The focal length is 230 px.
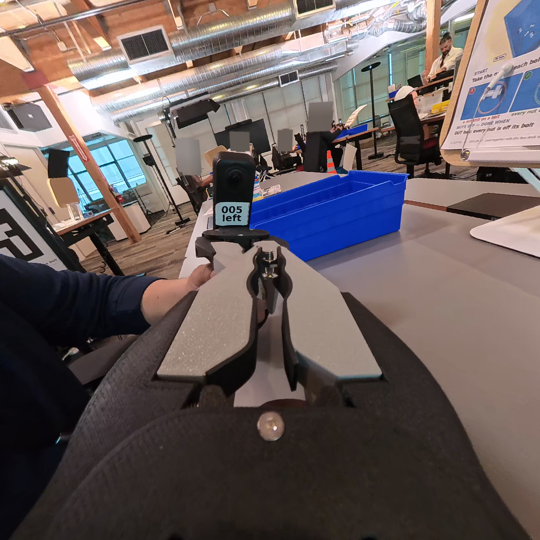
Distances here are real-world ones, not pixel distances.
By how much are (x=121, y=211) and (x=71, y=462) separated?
17.937ft

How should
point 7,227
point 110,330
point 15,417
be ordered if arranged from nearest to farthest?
point 15,417 < point 110,330 < point 7,227

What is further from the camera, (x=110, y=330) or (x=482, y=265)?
(x=110, y=330)

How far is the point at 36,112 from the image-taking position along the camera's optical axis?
424.0cm

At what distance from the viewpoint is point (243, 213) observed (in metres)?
0.271

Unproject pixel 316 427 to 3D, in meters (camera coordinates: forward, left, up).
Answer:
(0.049, -0.010, -0.034)

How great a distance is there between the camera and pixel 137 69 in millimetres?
3533

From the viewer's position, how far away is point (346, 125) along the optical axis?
421.5cm

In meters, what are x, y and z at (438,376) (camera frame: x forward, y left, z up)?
(0.194, -0.144, -0.091)

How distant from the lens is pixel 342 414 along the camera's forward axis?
2.04 inches

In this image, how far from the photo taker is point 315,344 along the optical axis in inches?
2.85

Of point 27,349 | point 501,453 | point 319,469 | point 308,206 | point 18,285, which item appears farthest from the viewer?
point 308,206

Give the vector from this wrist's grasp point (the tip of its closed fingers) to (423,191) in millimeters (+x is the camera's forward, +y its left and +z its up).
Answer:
(434, -399, 187)

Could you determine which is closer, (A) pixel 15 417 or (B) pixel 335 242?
(A) pixel 15 417

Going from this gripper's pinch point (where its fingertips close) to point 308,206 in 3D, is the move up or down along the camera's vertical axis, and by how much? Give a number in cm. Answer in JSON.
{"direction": "up", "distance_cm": 15.0}

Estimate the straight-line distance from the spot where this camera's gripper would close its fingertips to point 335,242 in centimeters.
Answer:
30.4

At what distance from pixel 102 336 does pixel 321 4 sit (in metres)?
5.384

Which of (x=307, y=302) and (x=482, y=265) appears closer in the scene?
(x=307, y=302)

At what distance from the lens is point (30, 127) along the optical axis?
14.059 feet

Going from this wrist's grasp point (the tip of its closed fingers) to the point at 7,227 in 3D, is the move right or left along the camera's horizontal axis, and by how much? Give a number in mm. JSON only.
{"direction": "left", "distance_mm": 740}

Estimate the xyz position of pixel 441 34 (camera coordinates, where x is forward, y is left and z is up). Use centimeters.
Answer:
(491.7, -372.6, 511.2)

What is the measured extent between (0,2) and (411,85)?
592.4 cm

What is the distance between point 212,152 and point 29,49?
13.608ft

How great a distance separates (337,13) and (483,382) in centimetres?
576.3

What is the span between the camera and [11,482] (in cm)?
21.2

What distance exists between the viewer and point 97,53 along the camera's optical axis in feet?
10.738

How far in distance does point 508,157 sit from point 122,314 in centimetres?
54.4
